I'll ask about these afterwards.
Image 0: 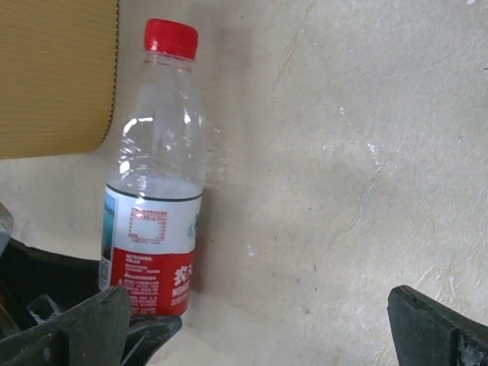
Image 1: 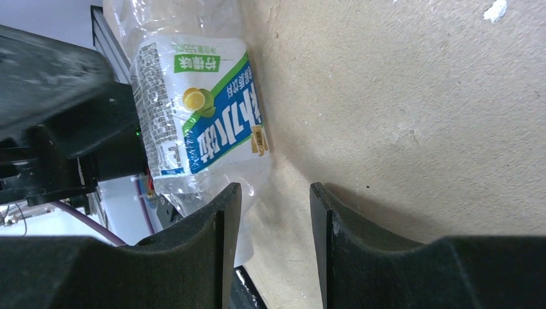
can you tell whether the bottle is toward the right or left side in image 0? Left
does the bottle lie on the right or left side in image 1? Left
